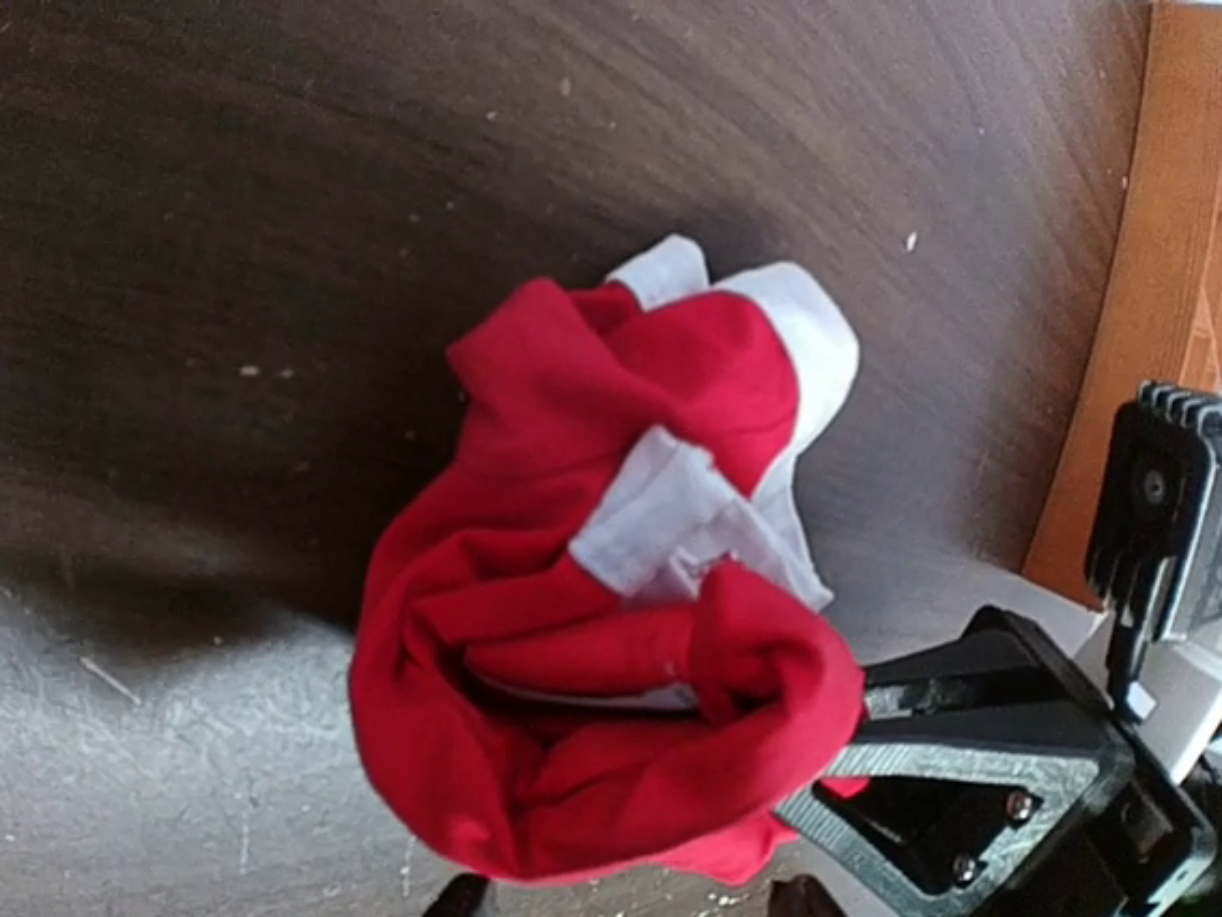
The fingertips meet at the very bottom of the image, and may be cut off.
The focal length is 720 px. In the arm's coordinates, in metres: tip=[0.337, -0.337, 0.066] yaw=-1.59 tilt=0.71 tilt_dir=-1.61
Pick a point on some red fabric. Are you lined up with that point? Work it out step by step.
Red fabric: pixel (532, 795)
Going straight down, the gripper lands at: (447, 716)
Offset right in the image ≈ -0.004 m
Offset up in the image ≈ 0.013 m (measured in the arm's xy plane; from this camera angle, the point appears below the landing spot)
Image right, in the arm's axes = (cos(yaw), sin(yaw)) = (cos(-1.59), sin(-1.59)) = (-0.019, -1.000)
Image up, in the arm's axes = (-sin(yaw), cos(yaw)) = (1.000, -0.019)
Move = offset right × image right + offset up × image up = -0.004 × (-0.019, -1.000) + 0.013 × (1.000, -0.019) = (0.013, 0.004) m
Target = tip + move = (0.337, -0.337) + (0.013, 0.004) = (0.350, -0.333) m
Length of the move = √(0.013² + 0.004²) = 0.014 m
Lined up (within 0.02 m)? 0.014 < 0.02, so yes
